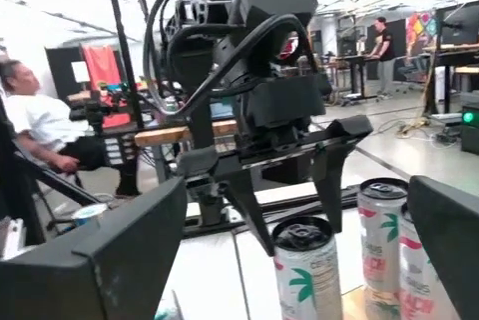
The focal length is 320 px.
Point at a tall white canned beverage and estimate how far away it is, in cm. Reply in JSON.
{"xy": [426, 304], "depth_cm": 27.8}
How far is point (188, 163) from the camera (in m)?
0.26
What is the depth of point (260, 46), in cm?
26.7
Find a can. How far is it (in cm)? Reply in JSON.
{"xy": [306, 264], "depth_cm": 25.6}
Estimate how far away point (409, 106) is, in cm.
460.7
